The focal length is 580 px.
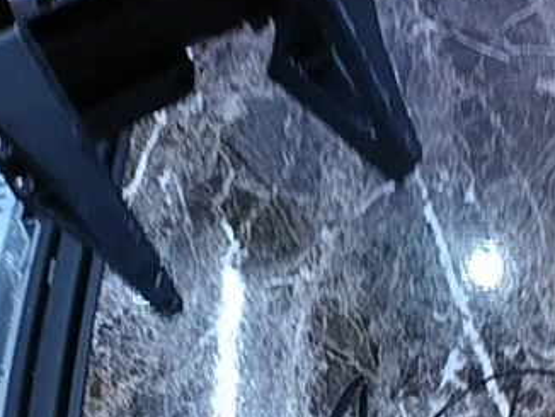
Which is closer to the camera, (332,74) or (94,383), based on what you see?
(332,74)

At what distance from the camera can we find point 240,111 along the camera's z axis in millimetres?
381

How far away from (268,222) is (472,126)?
0.133 m

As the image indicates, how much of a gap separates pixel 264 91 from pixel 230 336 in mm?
167

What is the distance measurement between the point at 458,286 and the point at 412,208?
0.052m

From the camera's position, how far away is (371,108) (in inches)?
6.20

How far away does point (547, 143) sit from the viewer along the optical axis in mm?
312

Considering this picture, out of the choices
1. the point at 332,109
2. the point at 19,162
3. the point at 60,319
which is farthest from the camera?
the point at 60,319

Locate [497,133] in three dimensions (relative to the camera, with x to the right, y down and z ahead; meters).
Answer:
(0.128, -0.046, 0.324)

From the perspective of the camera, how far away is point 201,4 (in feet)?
0.554

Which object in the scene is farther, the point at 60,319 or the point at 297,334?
the point at 60,319

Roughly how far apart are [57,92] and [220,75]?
0.922ft

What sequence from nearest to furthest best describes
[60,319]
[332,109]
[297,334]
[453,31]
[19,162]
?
[19,162]
[332,109]
[297,334]
[60,319]
[453,31]

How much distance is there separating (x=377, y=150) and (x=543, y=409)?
0.167 m

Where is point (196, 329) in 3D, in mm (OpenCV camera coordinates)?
(-44, 65, 312)

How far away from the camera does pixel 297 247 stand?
1.051ft

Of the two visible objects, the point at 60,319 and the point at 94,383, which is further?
the point at 60,319

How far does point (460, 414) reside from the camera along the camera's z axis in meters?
0.254

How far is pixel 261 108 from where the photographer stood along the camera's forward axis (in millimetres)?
378

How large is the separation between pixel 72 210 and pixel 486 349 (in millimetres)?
212

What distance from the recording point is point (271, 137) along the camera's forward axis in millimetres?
364

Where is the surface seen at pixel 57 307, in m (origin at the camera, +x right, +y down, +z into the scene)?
(-0.138, 0.059, 0.342)

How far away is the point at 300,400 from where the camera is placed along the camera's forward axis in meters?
0.278
